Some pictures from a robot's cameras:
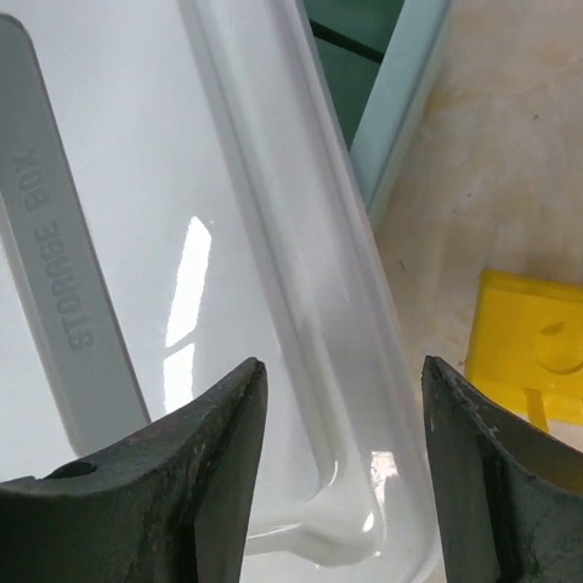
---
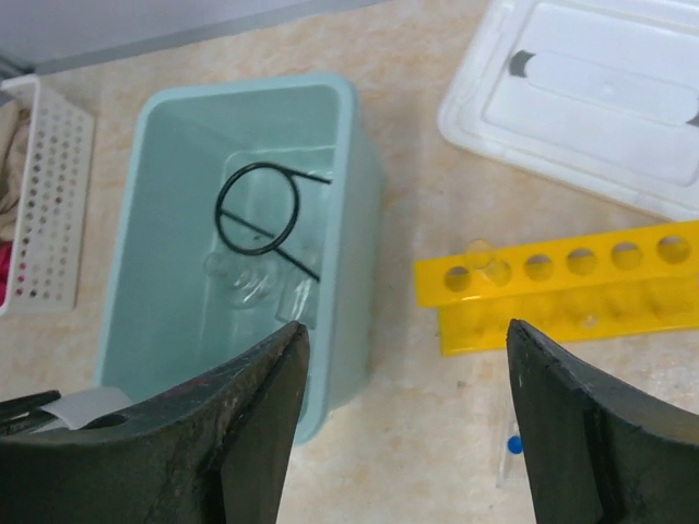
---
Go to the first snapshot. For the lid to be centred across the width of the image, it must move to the right.
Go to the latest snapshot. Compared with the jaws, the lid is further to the right in the image.
